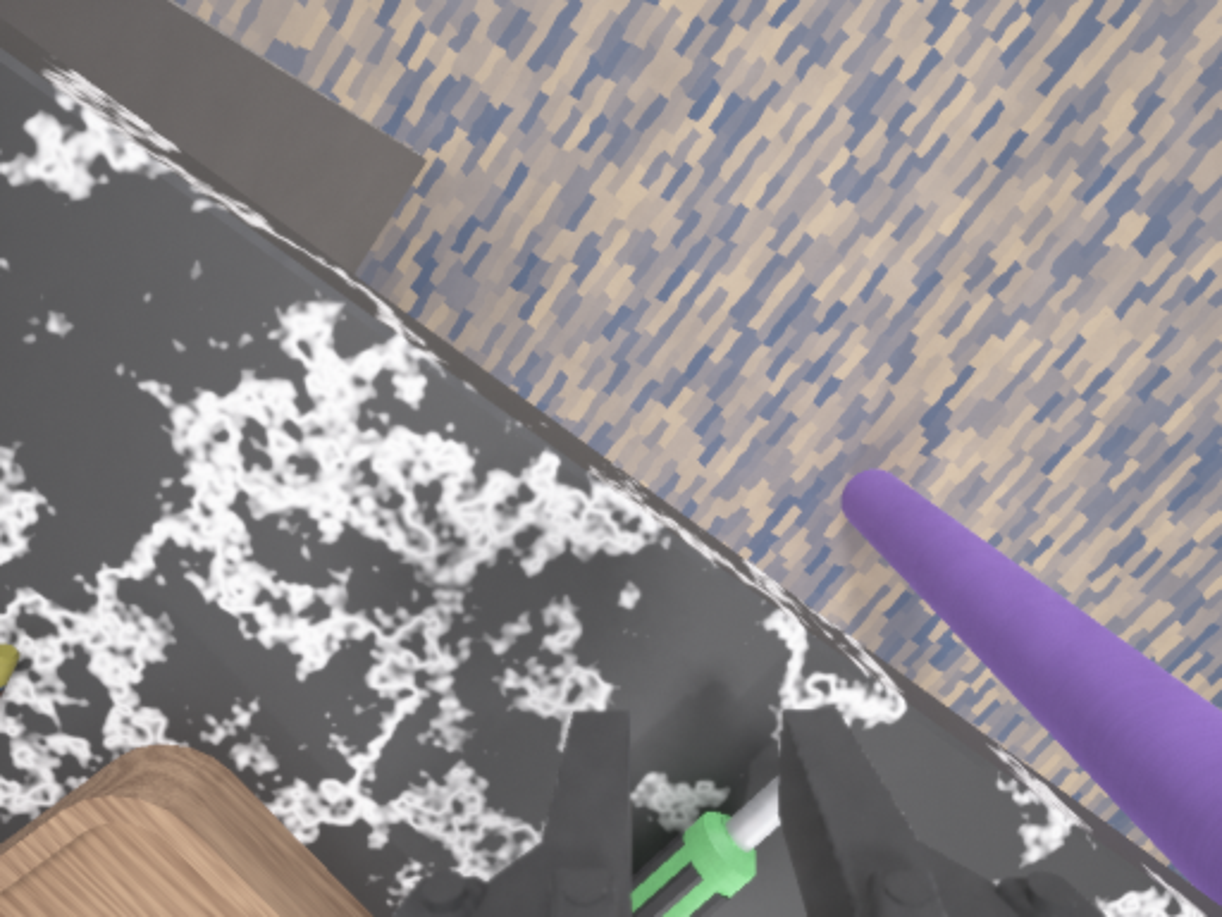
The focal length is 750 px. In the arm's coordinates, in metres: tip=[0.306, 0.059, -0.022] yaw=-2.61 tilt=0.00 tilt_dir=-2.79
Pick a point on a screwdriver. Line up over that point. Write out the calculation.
Screwdriver: at (705, 860)
Spot straight below the gripper: (676, 599)
Offset right in the image ≈ 0.005 m
Offset up in the image ≈ -0.060 m
Image right, in the arm's axes = (cos(yaw), sin(yaw)) = (cos(-2.61), sin(-2.61)) = (-0.862, -0.507)
Image up, in the arm's axes = (-sin(yaw), cos(yaw)) = (0.507, -0.862)
Move = offset right × image right + offset up × image up = 0.005 × (-0.862, -0.507) + (-0.060) × (0.507, -0.862) = (-0.035, 0.049) m
Goal = tip + move = (0.306, 0.059) + (-0.035, 0.049) = (0.271, 0.108) m
Length of the move = √((-0.035)² + 0.049²) = 0.060 m
Lined up before moving (within 0.02 m)? 0.060 ≥ 0.02, so no
